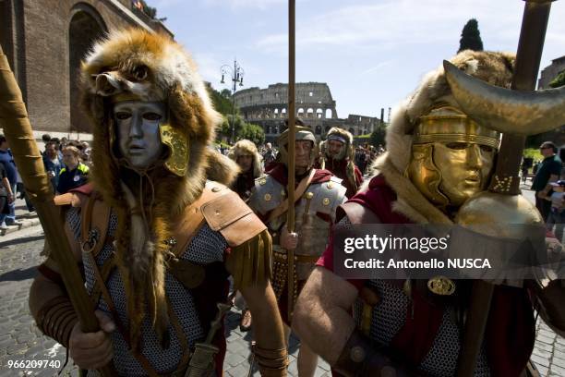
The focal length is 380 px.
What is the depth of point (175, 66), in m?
1.116
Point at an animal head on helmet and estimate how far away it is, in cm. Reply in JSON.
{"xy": [446, 133], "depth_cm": 95.5}
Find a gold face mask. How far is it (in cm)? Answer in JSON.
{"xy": [450, 157], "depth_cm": 94.9}
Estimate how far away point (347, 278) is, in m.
0.951
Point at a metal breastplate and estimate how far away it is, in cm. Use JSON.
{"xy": [303, 216], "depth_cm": 202.8}
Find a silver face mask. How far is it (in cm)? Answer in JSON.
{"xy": [139, 131], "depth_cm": 106.3}
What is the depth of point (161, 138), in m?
1.068
